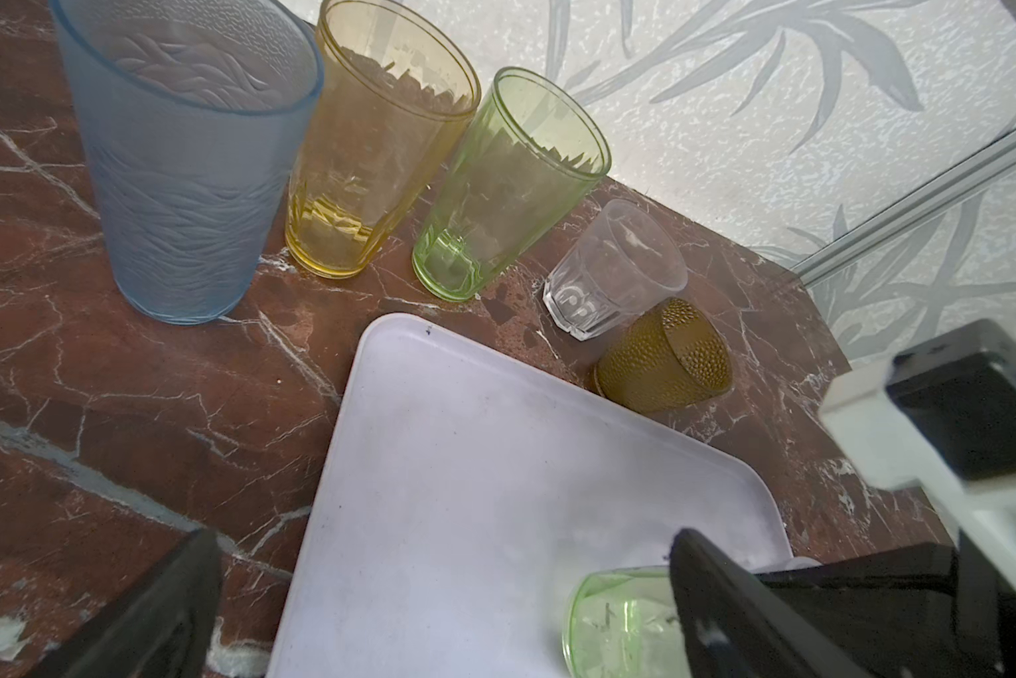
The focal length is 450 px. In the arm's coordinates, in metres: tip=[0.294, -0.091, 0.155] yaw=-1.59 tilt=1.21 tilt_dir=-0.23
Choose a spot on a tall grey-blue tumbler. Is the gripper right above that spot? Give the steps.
Tall grey-blue tumbler: at (192, 62)
Going straight down, the gripper lands at: (290, 623)
Offset right in the image ~ -0.107 m
Offset up in the image ~ 0.182 m
Image right, in the arm's axes = (cos(yaw), sin(yaw)) = (cos(-1.59), sin(-1.59)) = (-0.019, -1.000)
Image up, in the arm's axes = (-sin(yaw), cos(yaw)) = (1.000, -0.019)
Move = offset right * image right + offset up * image up = -0.107 * (-0.019, -1.000) + 0.182 * (1.000, -0.019) = (0.184, 0.104) m
Goal = tip + move = (0.294, -0.091) + (0.184, 0.104) = (0.478, 0.013) m
Distance to move = sqrt(0.184**2 + 0.104**2) = 0.211 m
Lined up (within 0.02 m)? 0.211 >= 0.02, so no
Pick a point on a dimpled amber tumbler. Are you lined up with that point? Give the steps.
Dimpled amber tumbler: at (665, 366)
Going straight down, the gripper lands at: (290, 623)
Offset right in the image ~ 0.211 m
Offset up in the image ~ 0.143 m
Image right, in the arm's axes = (cos(yaw), sin(yaw)) = (cos(-1.59), sin(-1.59)) = (-0.019, -1.000)
Image up, in the arm's axes = (-sin(yaw), cos(yaw)) = (1.000, -0.019)
Move = offset right * image right + offset up * image up = 0.211 * (-0.019, -1.000) + 0.143 * (1.000, -0.019) = (0.139, -0.214) m
Goal = tip + move = (0.294, -0.091) + (0.139, -0.214) = (0.433, -0.305) m
Distance to move = sqrt(0.139**2 + (-0.214)**2) = 0.255 m
Lined up (within 0.02 m)? 0.255 >= 0.02, so no
